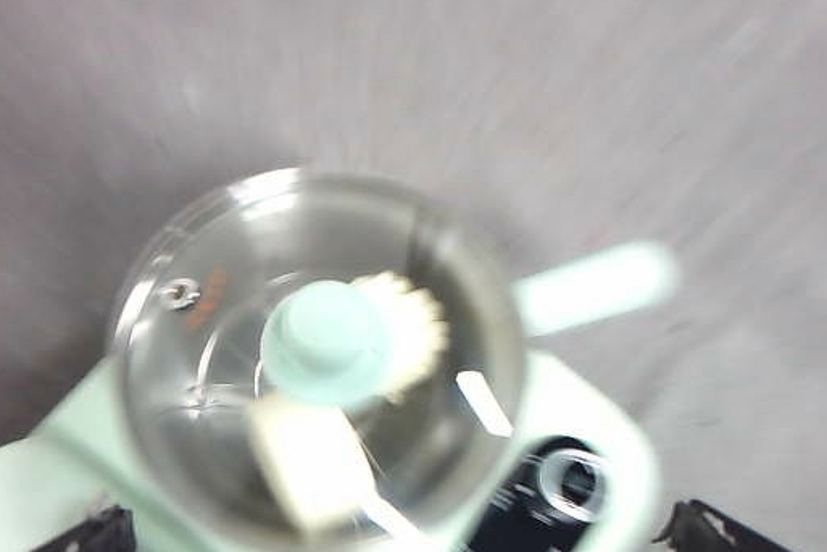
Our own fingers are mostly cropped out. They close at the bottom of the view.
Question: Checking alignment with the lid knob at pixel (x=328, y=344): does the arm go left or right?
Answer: Left, no doubt.

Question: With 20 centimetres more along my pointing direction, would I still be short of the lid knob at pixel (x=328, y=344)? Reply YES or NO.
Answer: NO

